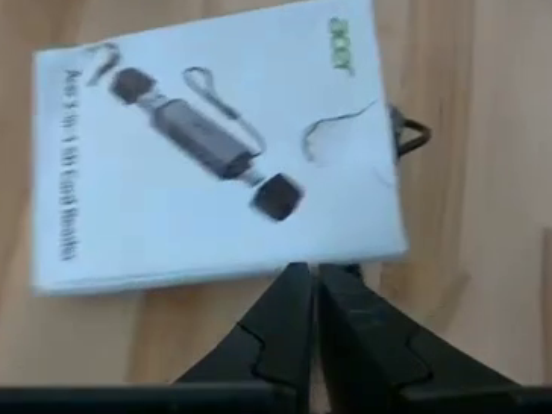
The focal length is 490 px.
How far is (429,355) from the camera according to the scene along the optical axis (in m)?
0.07

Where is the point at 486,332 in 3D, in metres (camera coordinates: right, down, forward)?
(0.091, 0.055, 0.214)

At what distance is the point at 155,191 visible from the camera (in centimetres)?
15.9

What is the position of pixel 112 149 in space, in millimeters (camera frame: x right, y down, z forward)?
(-55, -19, 163)

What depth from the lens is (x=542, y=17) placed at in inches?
9.70

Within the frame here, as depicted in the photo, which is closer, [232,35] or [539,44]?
[232,35]

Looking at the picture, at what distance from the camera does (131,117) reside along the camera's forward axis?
0.16m

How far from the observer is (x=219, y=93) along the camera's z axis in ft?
0.53

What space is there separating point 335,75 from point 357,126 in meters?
0.02

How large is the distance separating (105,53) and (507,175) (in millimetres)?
181

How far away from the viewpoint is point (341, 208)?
0.15 meters

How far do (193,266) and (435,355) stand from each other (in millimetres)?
100

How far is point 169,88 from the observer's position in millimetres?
163

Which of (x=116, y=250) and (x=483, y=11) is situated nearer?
(x=116, y=250)

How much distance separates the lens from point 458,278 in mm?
215

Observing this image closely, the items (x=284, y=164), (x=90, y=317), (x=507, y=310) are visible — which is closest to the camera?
(x=284, y=164)

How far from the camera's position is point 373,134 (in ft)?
0.49

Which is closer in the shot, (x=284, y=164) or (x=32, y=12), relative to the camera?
(x=284, y=164)

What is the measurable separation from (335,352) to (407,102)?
0.16 meters

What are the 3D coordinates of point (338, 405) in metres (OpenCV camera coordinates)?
(0.011, 0.034, 0.084)

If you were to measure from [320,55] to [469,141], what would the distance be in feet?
0.34

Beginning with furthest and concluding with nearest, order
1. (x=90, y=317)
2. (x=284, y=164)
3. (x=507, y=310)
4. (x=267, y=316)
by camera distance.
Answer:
(x=507, y=310)
(x=90, y=317)
(x=284, y=164)
(x=267, y=316)

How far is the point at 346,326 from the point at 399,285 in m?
0.14
